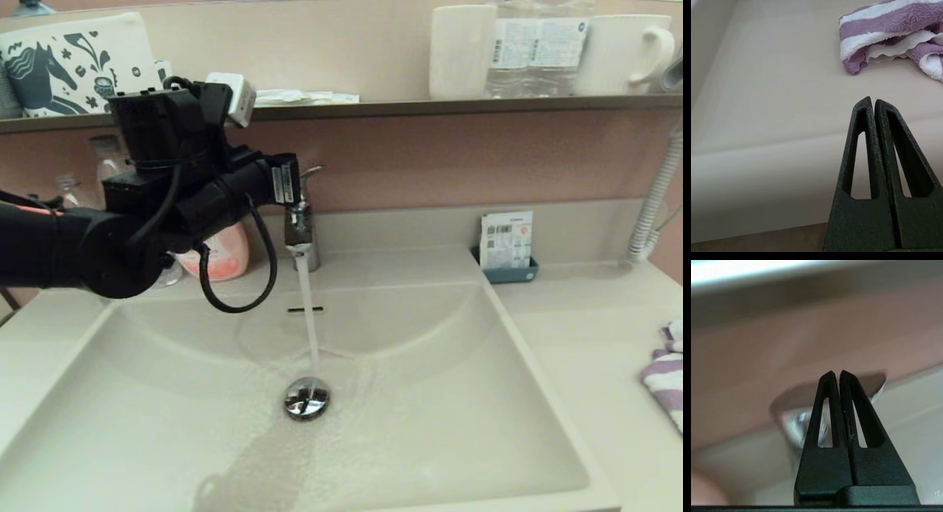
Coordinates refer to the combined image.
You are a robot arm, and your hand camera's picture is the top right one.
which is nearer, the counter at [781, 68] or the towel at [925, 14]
The towel

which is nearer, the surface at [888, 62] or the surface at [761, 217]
The surface at [761, 217]

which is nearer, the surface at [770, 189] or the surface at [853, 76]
The surface at [770, 189]

